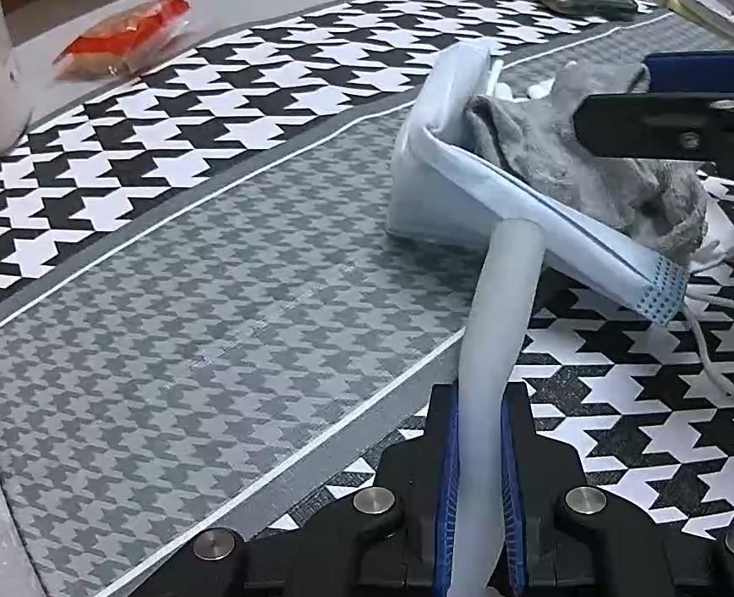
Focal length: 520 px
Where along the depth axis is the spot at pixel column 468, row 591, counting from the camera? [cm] about 10.4 cm
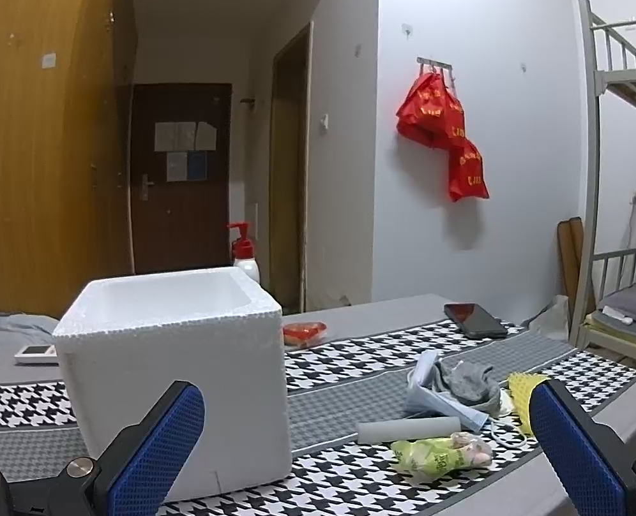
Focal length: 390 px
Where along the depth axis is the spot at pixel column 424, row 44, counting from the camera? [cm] about 158.5 cm
